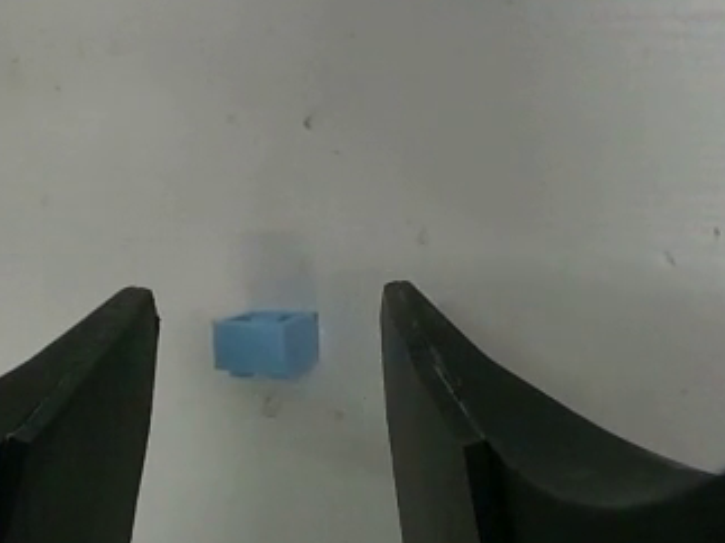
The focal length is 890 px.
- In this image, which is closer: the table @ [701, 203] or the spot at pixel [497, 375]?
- The spot at pixel [497, 375].
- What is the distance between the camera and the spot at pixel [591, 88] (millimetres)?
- ~159mm.
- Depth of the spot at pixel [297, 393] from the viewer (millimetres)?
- ~188mm.
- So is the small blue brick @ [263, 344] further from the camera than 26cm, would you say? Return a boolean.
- False
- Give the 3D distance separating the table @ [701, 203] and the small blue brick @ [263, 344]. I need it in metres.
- ~0.083m.
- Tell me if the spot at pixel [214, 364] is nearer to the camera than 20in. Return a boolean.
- True
